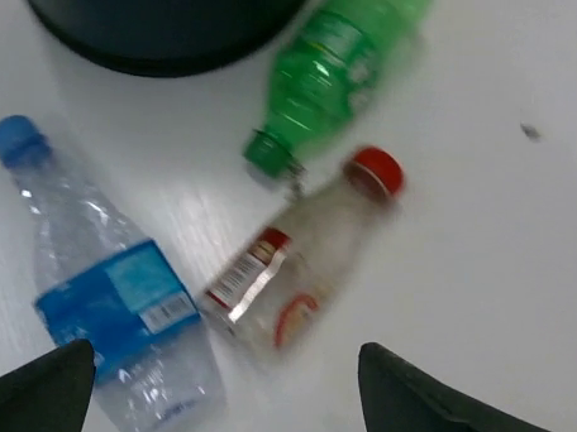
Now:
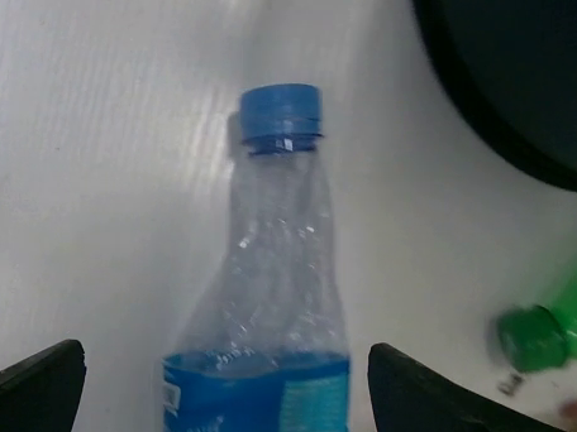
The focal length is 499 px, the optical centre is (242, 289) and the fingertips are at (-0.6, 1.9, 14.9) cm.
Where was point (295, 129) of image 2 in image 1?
[20, 139]
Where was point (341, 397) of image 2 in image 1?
[158, 263]
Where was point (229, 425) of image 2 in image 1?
[86, 314]
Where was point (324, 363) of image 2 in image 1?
[128, 248]
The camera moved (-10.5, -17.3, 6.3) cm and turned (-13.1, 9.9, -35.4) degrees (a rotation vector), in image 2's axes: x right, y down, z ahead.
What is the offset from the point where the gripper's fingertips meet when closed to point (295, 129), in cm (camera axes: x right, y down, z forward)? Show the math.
Same point in image 1: (20, 139)
Lens distortion: small
With the camera's turn undone = (20, 139) rotated by (13.1, -9.9, 35.4) degrees = (75, -170)
Parallax in y = -170 - 129 = -299 px
Pixels from centre = -170 - 289 = -459 px
Depth = (focal length * move down - pixels from centre * move ahead) / parallax = (499 * (-17.3) - (-459) * 6.3) / (-299) = (-8632.7 - (-2891.7)) / (-299) = -5741 / (-299) = 19.2 cm
Right of the camera = (x - centre x) * depth / focal length = (295 - 242) * 19.2 / 499 = 2.0 cm
Down from the camera = (y - centre y) * depth / focal length = (129 - 289) * 19.2 / 499 = -6.2 cm
Offset = (right, down, depth) - fingertips = (2.0, -6.2, 19.2) - (-0.6, 1.9, 14.9) = (2.6, -8.1, 4.3) cm
Is that point where the fingertips would close? no
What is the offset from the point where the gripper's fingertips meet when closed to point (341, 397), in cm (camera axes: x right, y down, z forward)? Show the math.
Same point in image 1: (158, 263)
Lens distortion: small
With the camera's turn undone = (158, 263) rotated by (13.1, -9.9, 35.4) degrees = (135, 72)
Parallax in y = 72 - 397 = -325 px
Pixels from centre = 72 - 289 = -217 px
Depth = (focal length * move down - pixels from centre * move ahead) / parallax = (499 * (-17.3) - (-217) * 6.3) / (-325) = (-8632.7 - (-1367.1)) / (-325) = -7265.6 / (-325) = 22.4 cm
Right of the camera = (x - centre x) * depth / focal length = (341 - 242) * 22.4 / 499 = 4.4 cm
Down from the camera = (y - centre y) * depth / focal length = (397 - 289) * 22.4 / 499 = 4.8 cm
Offset = (right, down, depth) - fingertips = (4.4, 4.8, 22.4) - (-0.6, 1.9, 14.9) = (5.0, 2.9, 7.5) cm
Is that point where the fingertips would close? no
